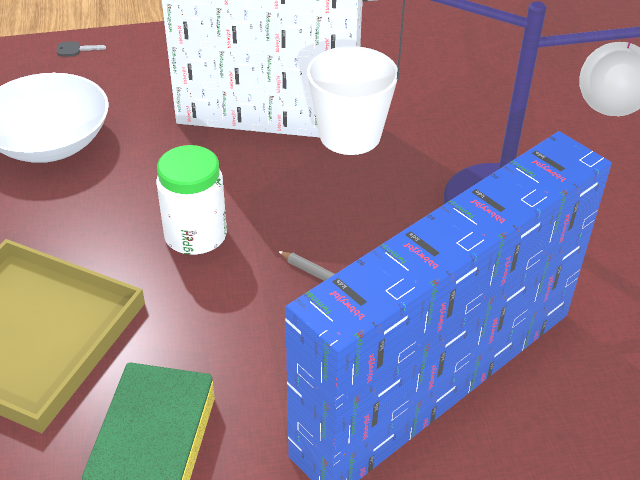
A gripper closing on the cup located at (351, 114) needs an opening of about seven centimetres.
The jar located at (191, 199) is approximately six centimetres in width.
Measured end to end, the jar located at (191, 199) is approximately eleven centimetres.
